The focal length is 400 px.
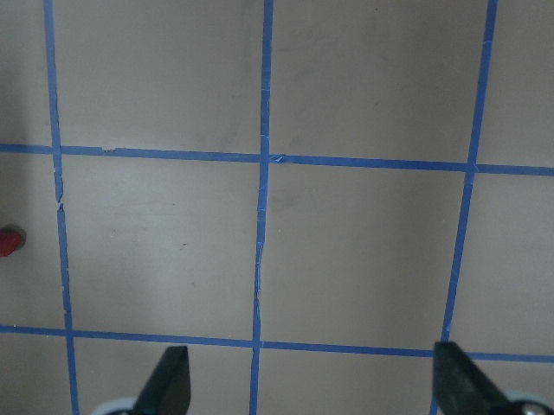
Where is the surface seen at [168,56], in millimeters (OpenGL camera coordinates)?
(-122, 169, -446)

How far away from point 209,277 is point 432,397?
0.331m

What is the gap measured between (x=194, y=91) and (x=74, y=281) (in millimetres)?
282

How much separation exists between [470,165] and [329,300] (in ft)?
0.757

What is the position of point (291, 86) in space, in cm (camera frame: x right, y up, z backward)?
(1.5, 13.6, -44.9)

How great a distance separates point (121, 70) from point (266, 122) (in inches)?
6.77

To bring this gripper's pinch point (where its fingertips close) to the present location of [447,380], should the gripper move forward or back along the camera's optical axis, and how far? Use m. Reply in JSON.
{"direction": "back", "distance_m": 0.027}

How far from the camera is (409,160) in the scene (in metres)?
0.462

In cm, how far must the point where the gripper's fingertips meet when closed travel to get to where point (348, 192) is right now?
32.8

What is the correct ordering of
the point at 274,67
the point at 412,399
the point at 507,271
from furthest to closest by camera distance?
the point at 412,399 > the point at 507,271 > the point at 274,67

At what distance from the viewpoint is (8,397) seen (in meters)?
0.543

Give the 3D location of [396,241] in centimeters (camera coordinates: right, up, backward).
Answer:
(14.1, -3.9, -48.2)

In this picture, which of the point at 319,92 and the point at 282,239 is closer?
the point at 319,92

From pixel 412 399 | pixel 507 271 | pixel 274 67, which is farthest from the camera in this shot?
pixel 412 399

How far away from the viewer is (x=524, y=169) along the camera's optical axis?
460 mm

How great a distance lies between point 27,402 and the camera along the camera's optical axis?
0.544 meters

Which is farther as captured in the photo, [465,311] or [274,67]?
[465,311]

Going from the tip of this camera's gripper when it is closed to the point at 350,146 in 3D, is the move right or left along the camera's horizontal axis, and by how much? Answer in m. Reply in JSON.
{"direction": "right", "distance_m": 0.070}

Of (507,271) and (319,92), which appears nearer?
(319,92)

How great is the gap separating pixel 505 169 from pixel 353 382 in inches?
12.75

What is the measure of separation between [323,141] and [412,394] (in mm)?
351

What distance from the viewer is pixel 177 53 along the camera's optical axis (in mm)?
445

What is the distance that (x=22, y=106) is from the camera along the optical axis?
0.462 meters

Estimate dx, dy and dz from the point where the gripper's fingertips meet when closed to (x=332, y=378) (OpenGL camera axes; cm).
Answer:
(5.9, -16.4, -36.3)

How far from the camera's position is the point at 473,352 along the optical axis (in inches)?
20.07

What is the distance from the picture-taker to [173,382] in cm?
12.5

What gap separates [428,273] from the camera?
49.0 cm
